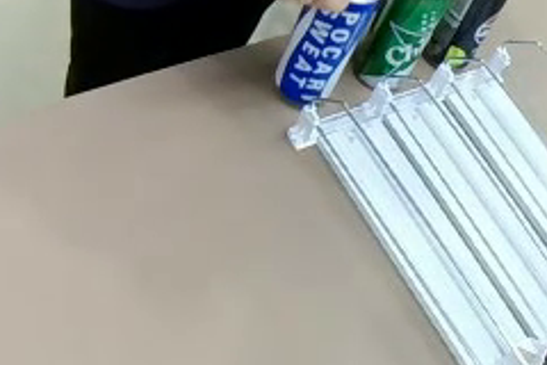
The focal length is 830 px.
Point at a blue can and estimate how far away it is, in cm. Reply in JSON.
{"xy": [324, 37], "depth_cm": 63.1}
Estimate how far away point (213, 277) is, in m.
0.60
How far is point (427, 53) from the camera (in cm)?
77.3
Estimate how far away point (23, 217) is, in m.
0.57
